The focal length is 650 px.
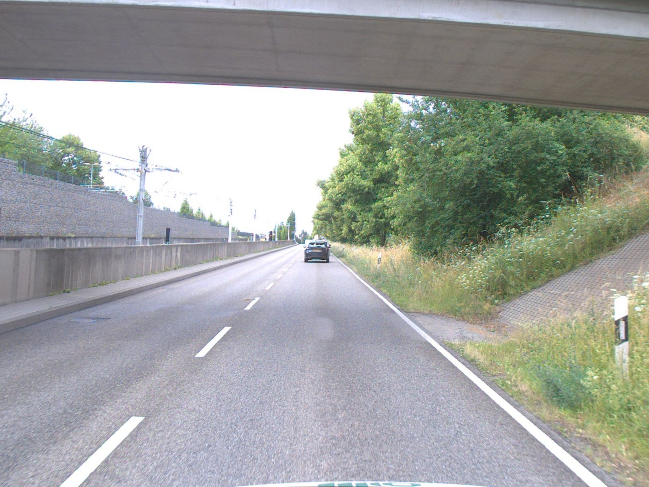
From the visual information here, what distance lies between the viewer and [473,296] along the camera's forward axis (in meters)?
15.4

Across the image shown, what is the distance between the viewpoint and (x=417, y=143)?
22.0 meters

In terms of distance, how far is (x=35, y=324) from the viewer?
11406 mm

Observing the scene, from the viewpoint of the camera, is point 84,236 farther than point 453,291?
Yes

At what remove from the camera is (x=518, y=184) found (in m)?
19.9

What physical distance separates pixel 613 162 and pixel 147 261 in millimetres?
16423

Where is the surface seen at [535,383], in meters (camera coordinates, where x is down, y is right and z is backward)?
(1.43, 2.25, -6.97)

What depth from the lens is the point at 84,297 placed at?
49.8 ft

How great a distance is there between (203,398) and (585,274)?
1037 centimetres

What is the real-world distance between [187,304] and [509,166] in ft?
34.6

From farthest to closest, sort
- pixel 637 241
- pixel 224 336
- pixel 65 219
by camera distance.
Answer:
1. pixel 65 219
2. pixel 637 241
3. pixel 224 336

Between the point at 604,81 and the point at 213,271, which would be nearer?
the point at 604,81

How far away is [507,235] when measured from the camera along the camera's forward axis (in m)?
19.6

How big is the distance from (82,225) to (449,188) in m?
30.2

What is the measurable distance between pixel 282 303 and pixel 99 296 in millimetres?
4298

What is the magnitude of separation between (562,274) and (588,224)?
1.62 m

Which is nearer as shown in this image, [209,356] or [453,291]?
[209,356]

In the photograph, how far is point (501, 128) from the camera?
19.5 metres

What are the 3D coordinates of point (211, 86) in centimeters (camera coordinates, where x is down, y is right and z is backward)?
(-341, -256, -1493)

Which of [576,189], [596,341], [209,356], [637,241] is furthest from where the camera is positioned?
[576,189]

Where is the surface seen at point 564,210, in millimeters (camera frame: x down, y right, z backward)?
(-982, 7372, -19960)

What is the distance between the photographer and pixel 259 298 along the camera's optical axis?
56.4ft

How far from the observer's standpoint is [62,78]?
1470cm
